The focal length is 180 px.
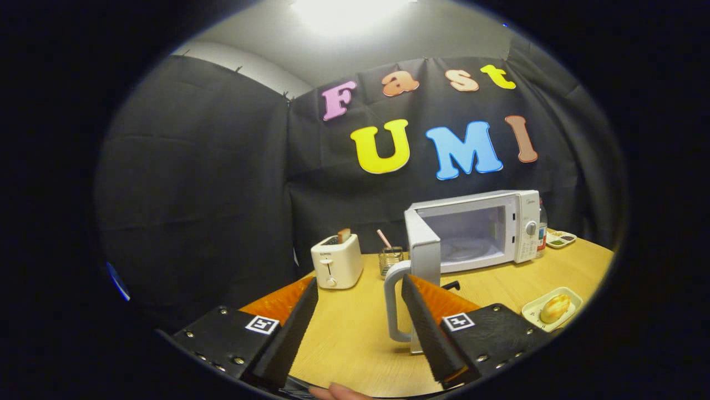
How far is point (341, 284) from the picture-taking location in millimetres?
498

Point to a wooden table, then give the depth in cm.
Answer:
(355,334), 28.7 cm

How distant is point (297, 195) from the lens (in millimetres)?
1006

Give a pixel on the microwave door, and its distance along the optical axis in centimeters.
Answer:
(422, 250), 15.2 centimeters

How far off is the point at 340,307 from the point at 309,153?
0.918 metres

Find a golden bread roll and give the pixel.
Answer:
(554, 308)

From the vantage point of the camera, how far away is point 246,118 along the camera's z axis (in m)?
0.734

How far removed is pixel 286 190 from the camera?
1008 millimetres

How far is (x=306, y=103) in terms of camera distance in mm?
1027

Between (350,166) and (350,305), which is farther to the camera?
(350,166)

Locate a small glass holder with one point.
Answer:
(390, 260)

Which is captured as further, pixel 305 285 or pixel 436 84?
pixel 436 84

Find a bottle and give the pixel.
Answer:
(542,228)

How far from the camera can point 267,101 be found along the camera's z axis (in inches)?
34.17

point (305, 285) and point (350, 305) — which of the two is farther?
point (350, 305)

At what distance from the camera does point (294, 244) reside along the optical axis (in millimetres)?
1028

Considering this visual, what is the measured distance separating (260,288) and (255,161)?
0.736 metres

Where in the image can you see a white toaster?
(336, 260)

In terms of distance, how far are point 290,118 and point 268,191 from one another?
638 millimetres

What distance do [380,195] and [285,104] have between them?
40.04 inches

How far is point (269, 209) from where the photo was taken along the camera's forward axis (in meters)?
0.873

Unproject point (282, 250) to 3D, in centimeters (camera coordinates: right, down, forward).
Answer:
(-42.5, 27.2, 90.3)

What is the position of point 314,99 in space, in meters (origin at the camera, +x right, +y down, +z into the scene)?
(-0.308, -0.839, 1.007)
